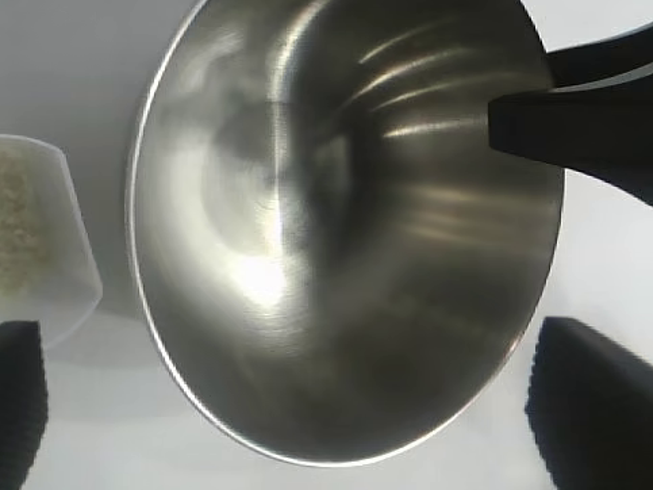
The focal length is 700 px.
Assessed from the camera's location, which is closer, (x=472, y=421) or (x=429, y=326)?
(x=429, y=326)

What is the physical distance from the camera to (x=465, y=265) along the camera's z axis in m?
0.324

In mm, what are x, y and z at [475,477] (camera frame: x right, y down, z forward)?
(97, 151, 473)

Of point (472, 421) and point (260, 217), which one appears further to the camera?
point (472, 421)

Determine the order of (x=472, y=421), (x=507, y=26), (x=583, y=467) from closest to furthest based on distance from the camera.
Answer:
(x=583, y=467)
(x=507, y=26)
(x=472, y=421)

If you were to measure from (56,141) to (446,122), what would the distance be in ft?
0.573

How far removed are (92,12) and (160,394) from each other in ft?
0.593

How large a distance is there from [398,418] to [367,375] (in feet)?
0.089

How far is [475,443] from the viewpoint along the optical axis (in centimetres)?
47.0

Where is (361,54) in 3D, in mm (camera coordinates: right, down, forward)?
(16, -86, 314)

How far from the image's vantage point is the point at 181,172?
0.312 m

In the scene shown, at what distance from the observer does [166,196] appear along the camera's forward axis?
30.6 cm

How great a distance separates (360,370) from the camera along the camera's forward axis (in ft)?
1.012

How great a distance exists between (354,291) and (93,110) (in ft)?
0.480

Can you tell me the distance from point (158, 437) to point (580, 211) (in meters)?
0.306

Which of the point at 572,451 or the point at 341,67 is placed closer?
the point at 572,451

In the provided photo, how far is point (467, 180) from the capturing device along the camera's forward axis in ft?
1.067

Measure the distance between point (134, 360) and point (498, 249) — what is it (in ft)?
0.579

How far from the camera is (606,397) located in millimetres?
102

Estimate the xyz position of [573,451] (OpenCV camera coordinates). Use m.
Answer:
(0.038, 0.032, 0.113)

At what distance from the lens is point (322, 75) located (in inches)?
12.72

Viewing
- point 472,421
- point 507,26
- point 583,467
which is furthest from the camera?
point 472,421

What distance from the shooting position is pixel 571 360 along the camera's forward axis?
0.368 feet
